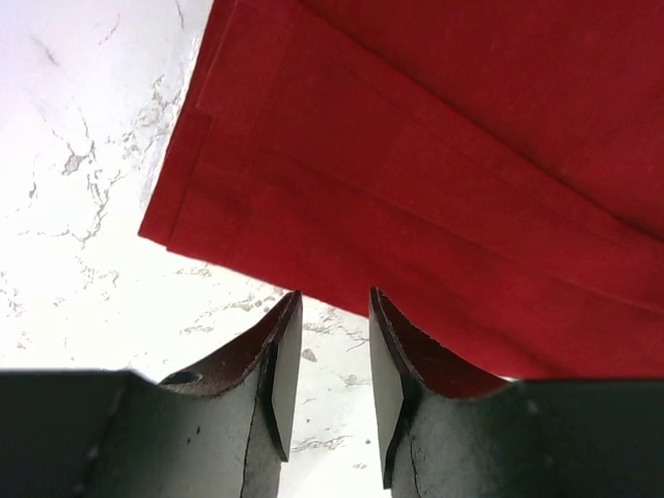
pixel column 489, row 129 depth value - 17.3 centimeters
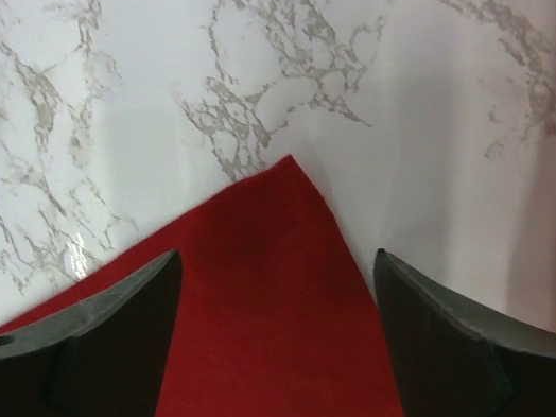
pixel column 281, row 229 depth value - 15.7 centimeters
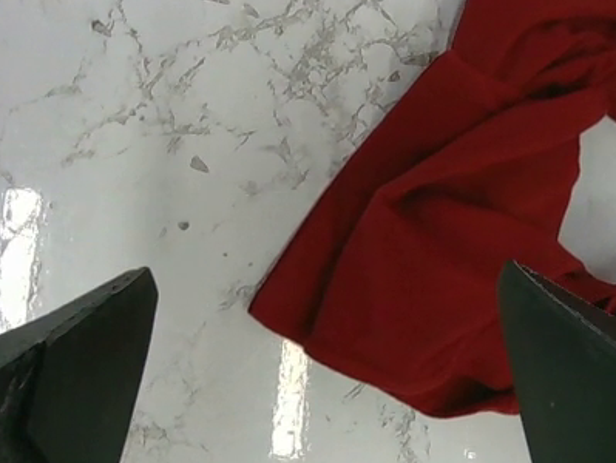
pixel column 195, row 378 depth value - 33.1 centimeters
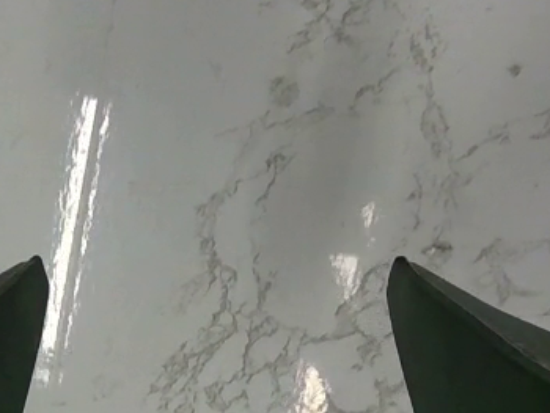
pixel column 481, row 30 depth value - 26.2 centimeters
